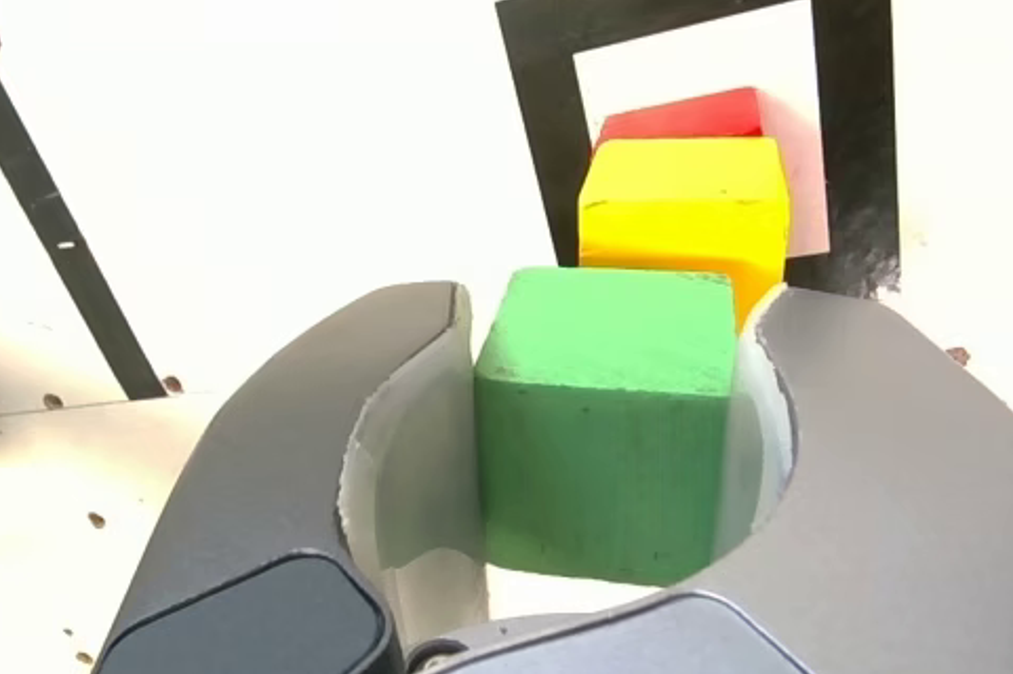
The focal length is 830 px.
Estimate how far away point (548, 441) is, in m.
0.11
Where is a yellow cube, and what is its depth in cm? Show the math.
Location: (668, 203)
Opposite edges: (580, 231), (786, 231)
Size in pixels = 786 - 580 = 206 px
Actual size ≈ 3.9 cm
Depth = focal length · actual size / size in pixels = 830 · 3.9 / 206 = 15.7 cm
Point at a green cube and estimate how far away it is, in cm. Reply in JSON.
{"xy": [607, 470], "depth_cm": 11.4}
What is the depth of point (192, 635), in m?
0.07
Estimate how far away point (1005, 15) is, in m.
0.20
